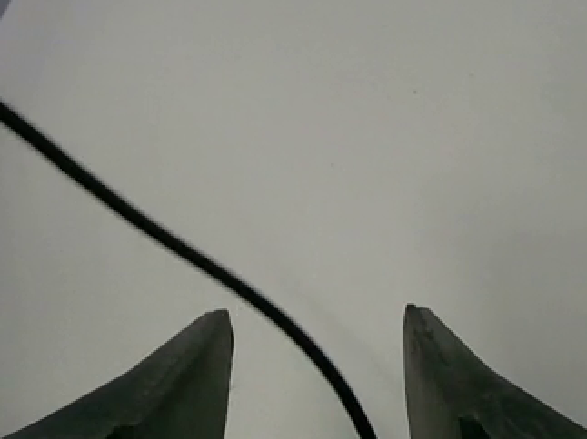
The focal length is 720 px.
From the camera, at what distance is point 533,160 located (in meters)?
0.201

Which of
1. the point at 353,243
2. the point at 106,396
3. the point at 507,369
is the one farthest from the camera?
the point at 353,243

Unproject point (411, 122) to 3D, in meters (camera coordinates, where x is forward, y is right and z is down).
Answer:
(0.238, 0.039, -0.032)

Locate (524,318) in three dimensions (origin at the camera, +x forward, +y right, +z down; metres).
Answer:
(0.188, 0.062, 0.026)

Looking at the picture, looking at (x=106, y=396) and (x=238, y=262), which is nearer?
(x=106, y=396)

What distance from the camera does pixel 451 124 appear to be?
22.6 centimetres

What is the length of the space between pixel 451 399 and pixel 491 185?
0.415 feet

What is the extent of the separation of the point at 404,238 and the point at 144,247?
0.480ft

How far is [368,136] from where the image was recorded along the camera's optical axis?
0.822ft

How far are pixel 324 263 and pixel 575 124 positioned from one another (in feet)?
0.311

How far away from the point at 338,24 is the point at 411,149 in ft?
0.243

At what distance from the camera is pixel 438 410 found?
0.090 m

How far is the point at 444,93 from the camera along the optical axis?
23.2cm

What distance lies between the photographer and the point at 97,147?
0.392 m

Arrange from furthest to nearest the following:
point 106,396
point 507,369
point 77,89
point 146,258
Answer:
point 77,89
point 146,258
point 507,369
point 106,396

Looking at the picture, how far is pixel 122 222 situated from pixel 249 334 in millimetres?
116

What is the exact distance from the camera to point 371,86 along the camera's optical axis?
25.7 centimetres

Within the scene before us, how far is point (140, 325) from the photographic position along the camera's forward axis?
0.313 meters

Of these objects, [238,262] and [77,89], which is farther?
[77,89]

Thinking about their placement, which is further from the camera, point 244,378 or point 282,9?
point 282,9

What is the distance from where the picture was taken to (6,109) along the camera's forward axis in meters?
0.502

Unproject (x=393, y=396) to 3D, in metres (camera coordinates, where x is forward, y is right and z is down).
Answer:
(0.210, 0.030, 0.052)
